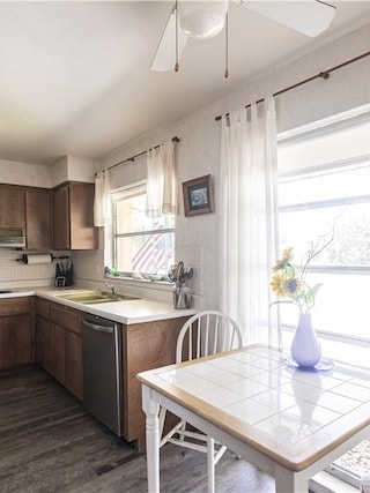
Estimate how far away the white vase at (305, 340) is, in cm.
145.9
